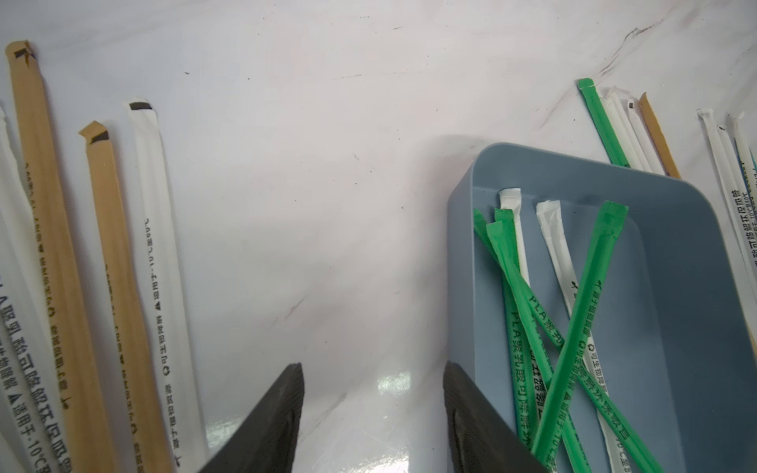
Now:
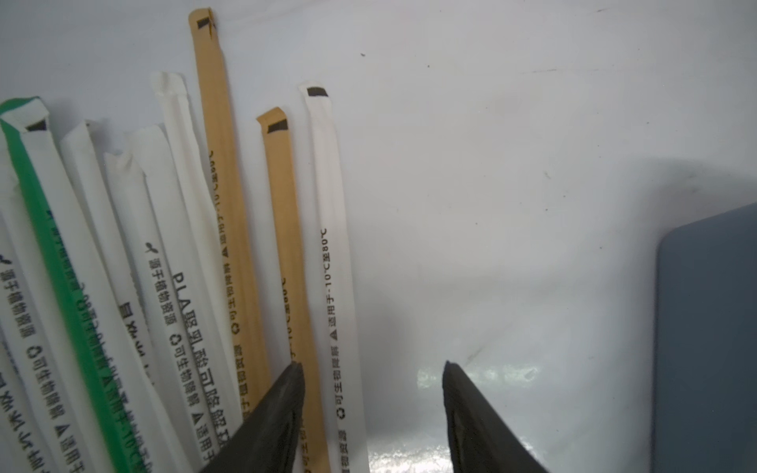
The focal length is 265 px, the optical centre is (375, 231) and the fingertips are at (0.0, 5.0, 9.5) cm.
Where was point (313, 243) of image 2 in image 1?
[138, 233]
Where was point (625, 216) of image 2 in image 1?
[421, 182]
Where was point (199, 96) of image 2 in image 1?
[15, 117]
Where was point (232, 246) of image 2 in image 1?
[48, 242]
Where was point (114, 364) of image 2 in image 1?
out of view
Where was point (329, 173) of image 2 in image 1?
[154, 173]
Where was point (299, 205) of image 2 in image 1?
[124, 203]
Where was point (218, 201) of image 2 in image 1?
[34, 205]
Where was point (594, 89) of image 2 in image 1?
[392, 88]
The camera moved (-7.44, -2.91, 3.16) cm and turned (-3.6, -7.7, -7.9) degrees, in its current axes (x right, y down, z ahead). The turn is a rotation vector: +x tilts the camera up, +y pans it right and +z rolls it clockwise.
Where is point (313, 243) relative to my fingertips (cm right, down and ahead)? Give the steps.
Same point in image 1: (138, 233)
Lens distortion: small
Without the rotation = (138, 233) rotated by (3.6, 7.7, 7.9) degrees = (197, 190)
Disparity in x = 197 - 313 = -116 px
Pixels from centre = 197 - 375 = -178 px
Depth = (focal length · move right - pixels from centre · move ahead) / disparity = (265 · (-7.44) - (-178) · 3.16) / (-116) = (-1971.6 - (-562.48)) / (-116) = -1409.12 / (-116) = 12.1 cm
Right of the camera = (x - centre x) · depth / focal length = (313 - 375) · 12.1 / 265 = -2.8 cm
Down from the camera = (y - centre y) · depth / focal length = (243 - 231) · 12.1 / 265 = 0.5 cm
Offset = (right, down, depth) - fingertips = (-2.8, 0.5, 12.1) - (0.0, 5.0, 9.5) = (-2.8, -4.5, 2.6) cm
Is that point where the fingertips would close? no
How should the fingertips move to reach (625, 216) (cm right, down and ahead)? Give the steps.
Same point in image 1: (421, 182)
Lens distortion: small
Without the rotation = (421, 182) rotated by (3.6, 7.7, 7.9) degrees = (467, 172)
Disparity in x = 467 - 625 = -158 px
Pixels from centre = 467 - 375 = 92 px
Depth = (focal length · move right - pixels from centre · move ahead) / disparity = (265 · (-7.44) - 92 · 3.16) / (-158) = (-1971.6 - 290.72) / (-158) = -2262.32 / (-158) = 14.3 cm
Right of the camera = (x - centre x) · depth / focal length = (625 - 375) · 14.3 / 265 = 13.5 cm
Down from the camera = (y - centre y) · depth / focal length = (216 - 231) · 14.3 / 265 = -0.8 cm
Offset = (right, down, depth) - fingertips = (13.5, -0.8, 14.3) - (0.0, 5.0, 9.5) = (13.5, -5.8, 4.8) cm
Is that point where the fingertips would close? no
